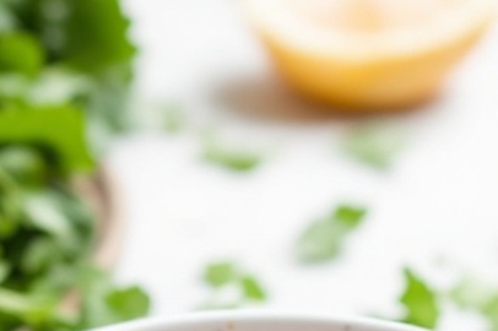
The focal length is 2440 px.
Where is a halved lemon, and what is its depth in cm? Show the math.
Position in the image: (367, 30)
Endpoints: (252, 27), (483, 32)
Span in pixels = √((483 − 252)² + (32 − 27)²) = 231 px
Actual span ≈ 6.9 cm
Depth = focal length × actual span / span in pixels = 2440 × 6.9 / 231 = 72.9 cm
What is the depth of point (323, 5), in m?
0.735
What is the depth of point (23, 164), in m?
0.636
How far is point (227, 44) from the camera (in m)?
0.798
